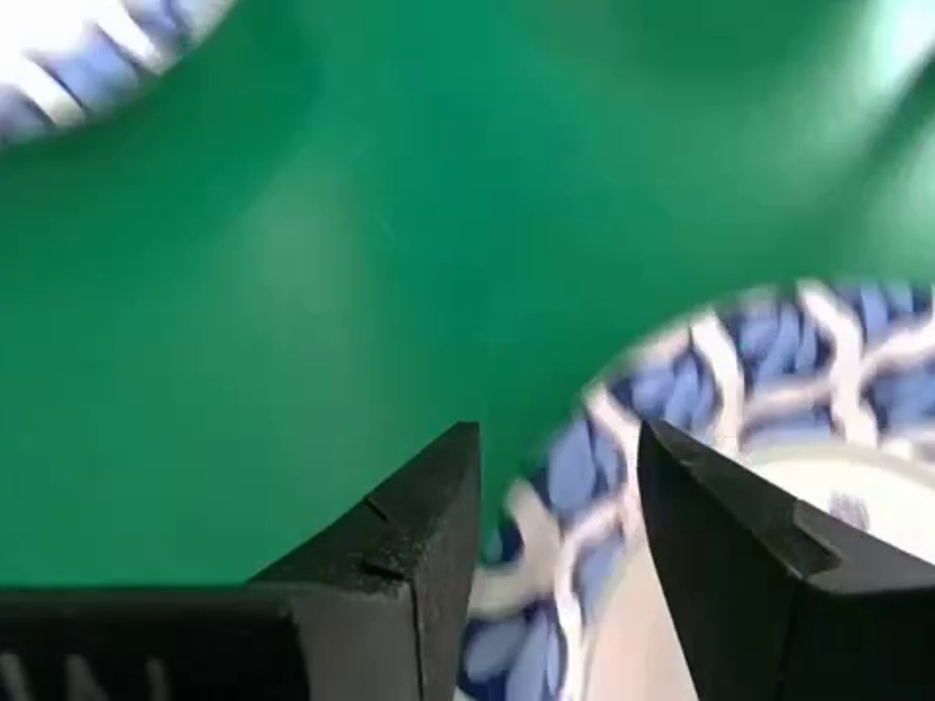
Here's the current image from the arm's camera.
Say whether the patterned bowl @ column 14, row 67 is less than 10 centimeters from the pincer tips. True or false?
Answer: false
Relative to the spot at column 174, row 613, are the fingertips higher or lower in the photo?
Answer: higher
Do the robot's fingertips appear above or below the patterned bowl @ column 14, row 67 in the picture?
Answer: below
